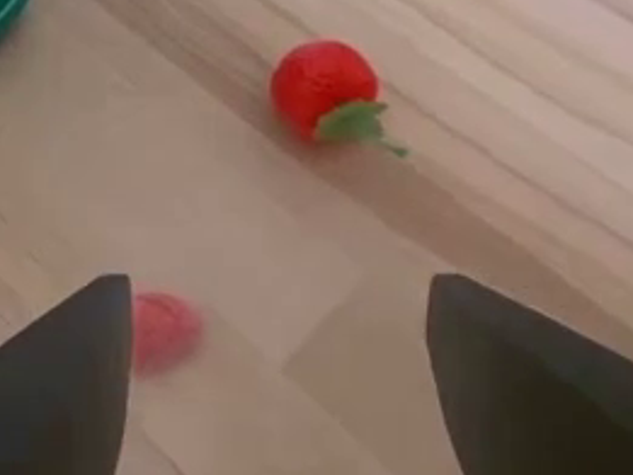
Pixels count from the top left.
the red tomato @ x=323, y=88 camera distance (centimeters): 28.8
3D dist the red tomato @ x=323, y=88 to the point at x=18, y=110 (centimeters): 12.7
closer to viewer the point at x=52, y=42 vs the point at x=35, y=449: point at x=35, y=449
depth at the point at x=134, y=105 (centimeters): 31.4
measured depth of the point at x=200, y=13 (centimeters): 33.3
